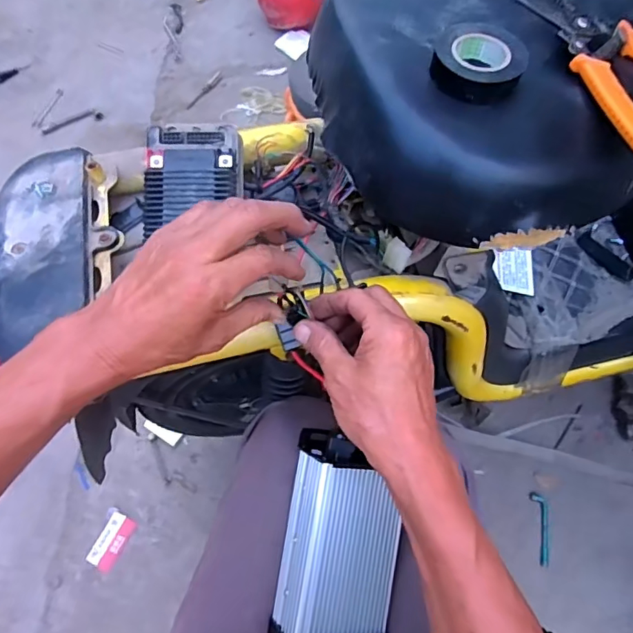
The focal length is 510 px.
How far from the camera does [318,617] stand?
41.8 cm

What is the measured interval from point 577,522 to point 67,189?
0.896 metres

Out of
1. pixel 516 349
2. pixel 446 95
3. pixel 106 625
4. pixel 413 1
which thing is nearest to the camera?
pixel 446 95

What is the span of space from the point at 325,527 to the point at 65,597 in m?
0.664

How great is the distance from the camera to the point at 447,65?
33.1 cm

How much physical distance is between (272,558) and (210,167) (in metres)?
0.363

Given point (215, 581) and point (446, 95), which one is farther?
point (215, 581)

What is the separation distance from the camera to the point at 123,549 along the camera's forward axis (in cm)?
88.4

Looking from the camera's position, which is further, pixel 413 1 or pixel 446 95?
pixel 413 1

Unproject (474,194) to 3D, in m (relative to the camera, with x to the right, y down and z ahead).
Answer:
(0.105, -0.081, 0.335)

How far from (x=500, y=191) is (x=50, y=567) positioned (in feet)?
3.059

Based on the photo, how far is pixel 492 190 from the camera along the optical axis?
1.091ft

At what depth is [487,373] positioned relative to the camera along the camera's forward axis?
0.630 meters

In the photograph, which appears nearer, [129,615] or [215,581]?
[215,581]

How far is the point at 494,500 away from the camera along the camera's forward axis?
0.856 meters

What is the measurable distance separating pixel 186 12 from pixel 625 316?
1572 mm

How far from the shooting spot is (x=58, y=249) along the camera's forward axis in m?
0.456

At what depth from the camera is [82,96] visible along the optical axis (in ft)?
4.621

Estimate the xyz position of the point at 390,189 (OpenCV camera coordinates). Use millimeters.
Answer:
(51, -88, 350)

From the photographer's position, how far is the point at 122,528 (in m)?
0.900

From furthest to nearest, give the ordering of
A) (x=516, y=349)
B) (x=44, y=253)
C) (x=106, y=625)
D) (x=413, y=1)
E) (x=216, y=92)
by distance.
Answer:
(x=216, y=92)
(x=106, y=625)
(x=516, y=349)
(x=44, y=253)
(x=413, y=1)

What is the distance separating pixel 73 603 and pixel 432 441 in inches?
31.70

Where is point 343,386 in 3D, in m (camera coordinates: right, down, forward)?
(0.018, 0.048, 0.344)
